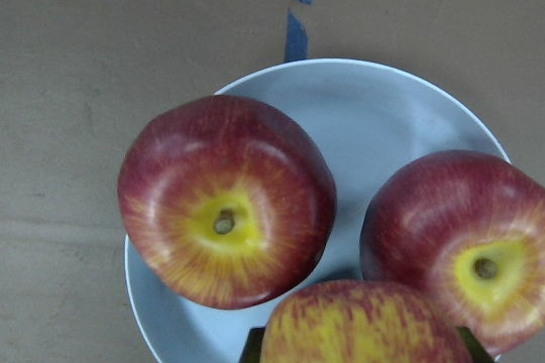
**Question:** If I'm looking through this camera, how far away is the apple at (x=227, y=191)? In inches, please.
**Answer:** It's roughly 5.9 inches from the lens.

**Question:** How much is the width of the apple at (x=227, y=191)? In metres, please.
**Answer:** Probably around 0.070 metres.

